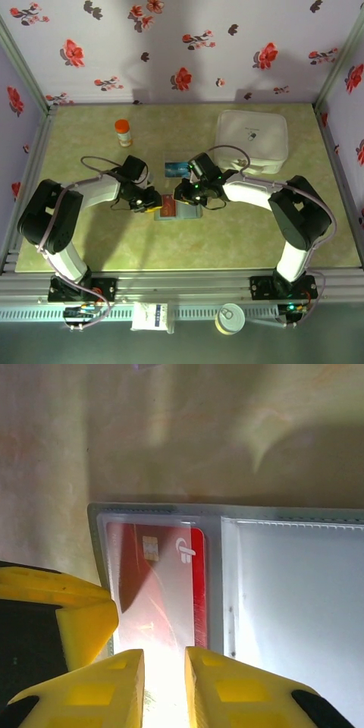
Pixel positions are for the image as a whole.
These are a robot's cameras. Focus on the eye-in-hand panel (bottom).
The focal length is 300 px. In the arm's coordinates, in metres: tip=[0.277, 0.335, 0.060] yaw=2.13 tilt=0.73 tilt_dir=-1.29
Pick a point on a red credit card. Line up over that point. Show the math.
Red credit card: at (157, 591)
Going straight down, the gripper lands at: (221, 618)
Gap right in the picture ~ -0.033 m
Gap up in the picture ~ 0.004 m
Picture right, in the arm's axes = (cos(yaw), sin(yaw)) = (cos(2.13), sin(2.13)) = (-0.531, 0.848)
Picture up, in the arm's axes = (-sin(yaw), cos(yaw)) = (-0.848, -0.531)
Move = gap right * picture right + gap up * picture up = -0.033 * (-0.531, 0.848) + 0.004 * (-0.848, -0.531) = (0.014, -0.030) m
Goal = tip + move = (0.277, 0.335) + (0.014, -0.030) = (0.291, 0.305) m
Distance to move = sqrt(0.014**2 + (-0.030)**2) = 0.033 m
Lined up before moving (within 0.02 m)? 0.033 >= 0.02, so no
